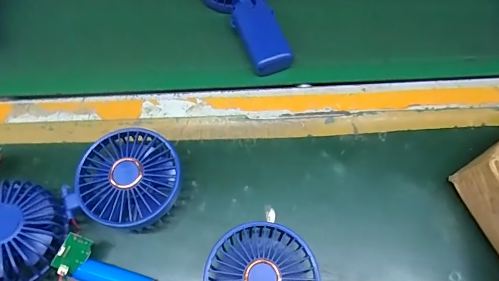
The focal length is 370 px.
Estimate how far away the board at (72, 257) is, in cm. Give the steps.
Edge pixels: (83, 237), (60, 276)
True span ≈ 3.7 cm
Apparent span = √((83 - 60)² + (276 - 237)²) = 45 px
Depth = focal length · true span / apparent span = 370 · 3.7 / 45 = 30.4 cm
